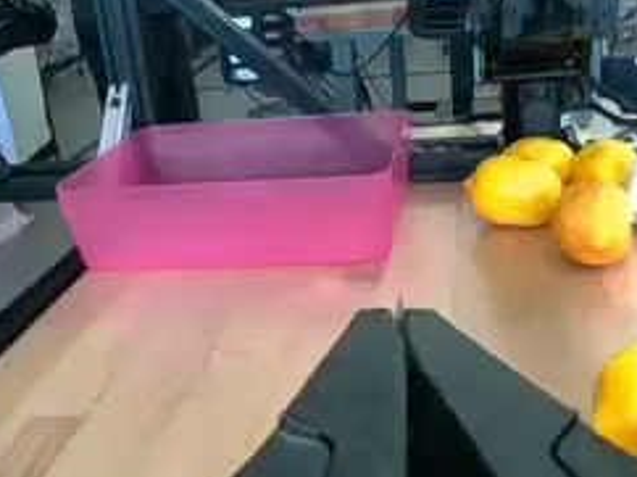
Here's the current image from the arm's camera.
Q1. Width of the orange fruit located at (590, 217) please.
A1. 4.5cm

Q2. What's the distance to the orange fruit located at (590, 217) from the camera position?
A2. 53.7cm

